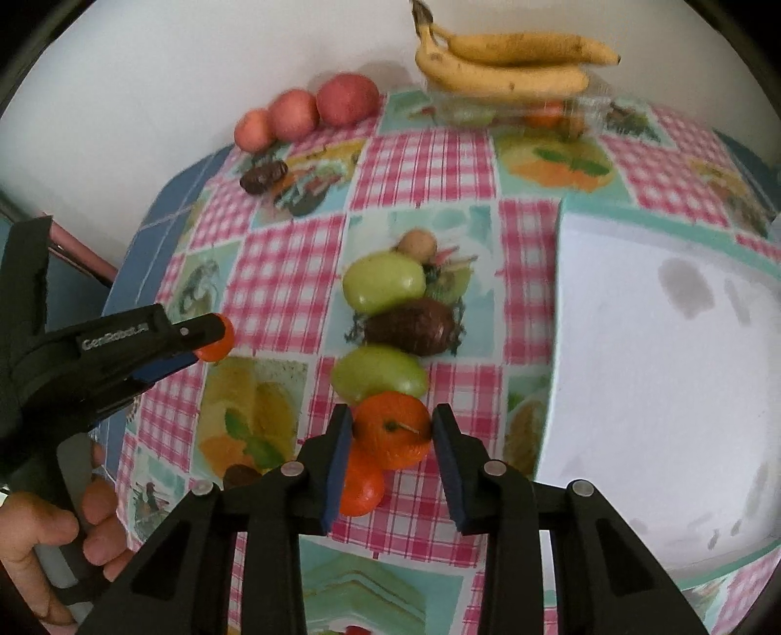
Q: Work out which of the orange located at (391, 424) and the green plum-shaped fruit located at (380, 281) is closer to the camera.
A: orange
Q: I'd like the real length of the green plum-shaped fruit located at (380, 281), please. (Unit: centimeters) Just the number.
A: 5.0
